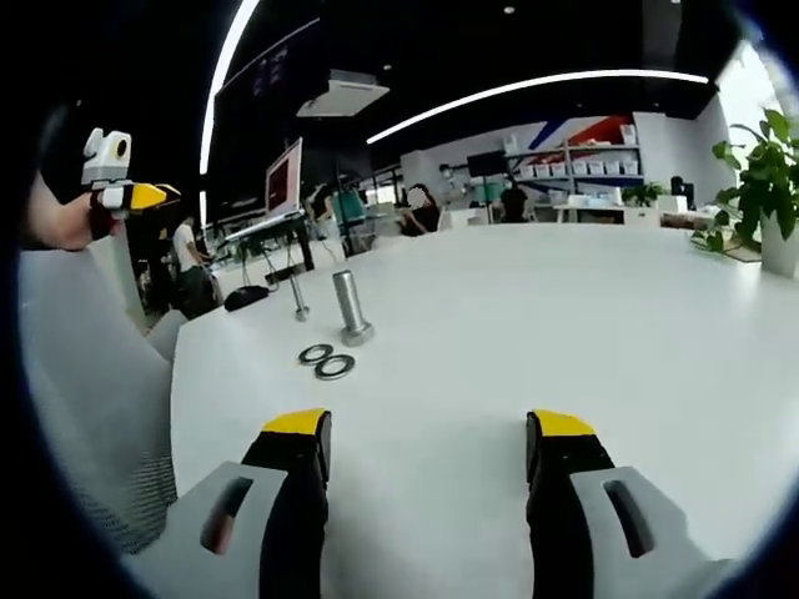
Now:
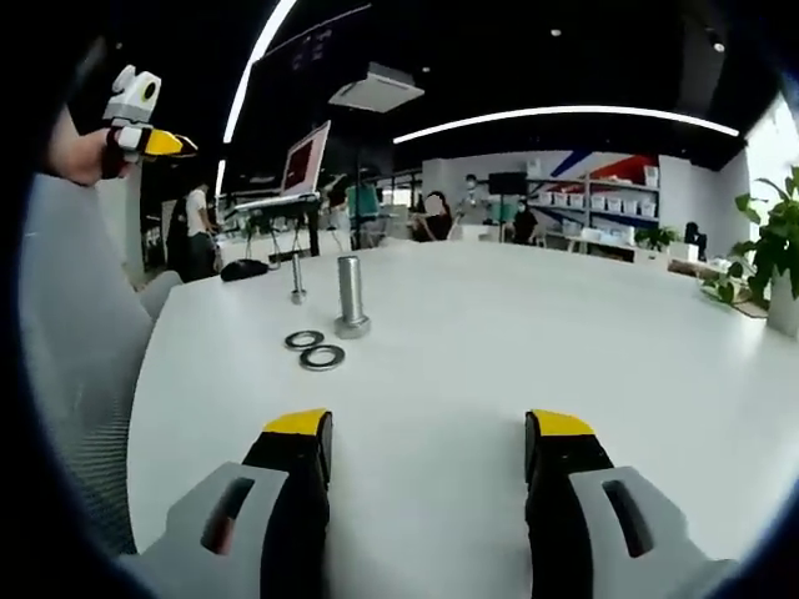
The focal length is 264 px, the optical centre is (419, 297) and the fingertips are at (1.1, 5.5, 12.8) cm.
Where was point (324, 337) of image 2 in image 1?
[333, 348]
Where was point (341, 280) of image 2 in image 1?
[338, 294]
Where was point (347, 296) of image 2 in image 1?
[347, 308]
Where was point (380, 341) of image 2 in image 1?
[383, 344]
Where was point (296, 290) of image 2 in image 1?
[299, 308]
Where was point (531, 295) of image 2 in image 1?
[521, 276]
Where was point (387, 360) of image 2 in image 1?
[391, 361]
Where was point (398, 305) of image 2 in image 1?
[396, 306]
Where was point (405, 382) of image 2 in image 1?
[408, 379]
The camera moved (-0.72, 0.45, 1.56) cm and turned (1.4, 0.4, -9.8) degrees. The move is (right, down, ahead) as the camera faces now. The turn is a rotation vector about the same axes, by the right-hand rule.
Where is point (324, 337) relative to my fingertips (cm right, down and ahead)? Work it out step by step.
Match in image 1: (333, 348)
Lens distortion: small
With the camera's turn undone = (333, 348) rotated by (-1.4, -0.4, 9.8) degrees = (323, 339)
Parallax in y = 339 - 337 = 2 px, too small to triangulate
Depth ≈ 20.9 cm
Right of the camera ≈ -7.9 cm
Down from the camera ≈ 3.4 cm
From the fingertips = (right, down, depth) - fingertips = (-7.9, 3.4, 20.9) - (1.1, 5.5, 12.8) = (-9.0, -2.1, 8.1) cm
Would the fingertips close on that exact spot? no
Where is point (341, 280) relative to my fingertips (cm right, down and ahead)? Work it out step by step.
Match in image 1: (338, 294)
Lens distortion: small
With the camera's turn undone = (338, 294) rotated by (-1.4, -0.4, 9.8) degrees = (337, 286)
Parallax in y = 286 - 280 = 6 px, too small to triangulate
Depth ≈ 20.7 cm
Right of the camera ≈ -6.3 cm
Down from the camera ≈ -1.4 cm
From the fingertips = (right, down, depth) - fingertips = (-6.3, -1.4, 20.7) - (1.1, 5.5, 12.8) = (-7.4, -6.9, 7.9) cm
Would the fingertips close on that exact spot? no
